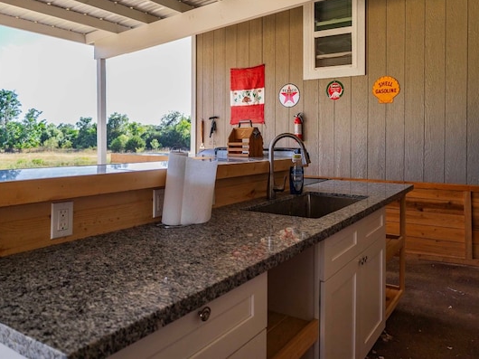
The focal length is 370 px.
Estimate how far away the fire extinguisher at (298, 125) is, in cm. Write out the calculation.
Edge pixels: (298, 112), (298, 138)
Real size: about 28.2 cm
Size in the image = 138 - 112 = 26 px
Distance = focal length * real size / size in the image = 370 * 28.2 / 26 = 401.3 cm
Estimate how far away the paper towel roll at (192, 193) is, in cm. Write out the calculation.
Edge pixels: (183, 153), (174, 226)
Real size: about 27.4 cm
Size in the image = sqrt((183 - 174)^2 + (226 - 153)^2) = 74 px
Distance = focal length * real size / size in the image = 370 * 27.4 / 74 = 137.0 cm
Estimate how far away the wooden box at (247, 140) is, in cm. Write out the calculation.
Edge pixels: (227, 142), (263, 142)
Real size: about 23.7 cm
Size in the image = 263 - 227 = 36 px
Distance = focal length * real size / size in the image = 370 * 23.7 / 36 = 243.6 cm
